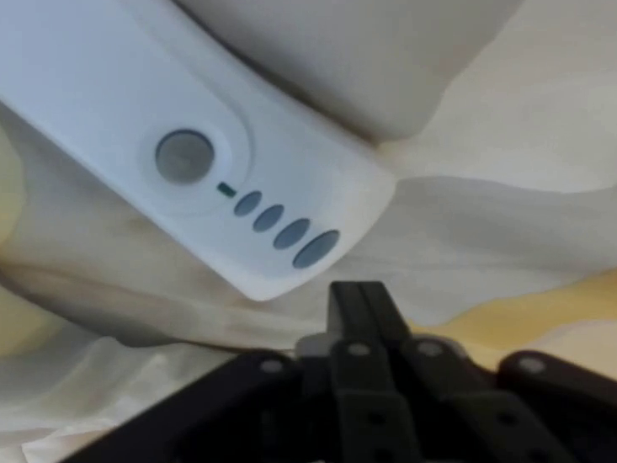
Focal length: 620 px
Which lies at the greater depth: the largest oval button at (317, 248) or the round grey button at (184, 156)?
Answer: the largest oval button
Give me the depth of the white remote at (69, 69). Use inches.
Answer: 5.5 in
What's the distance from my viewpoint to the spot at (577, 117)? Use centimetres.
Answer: 18.1 cm
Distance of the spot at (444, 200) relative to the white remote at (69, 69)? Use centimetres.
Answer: 11.6 cm
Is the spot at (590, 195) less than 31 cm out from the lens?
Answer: yes
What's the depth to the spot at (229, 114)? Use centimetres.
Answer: 15.3 cm
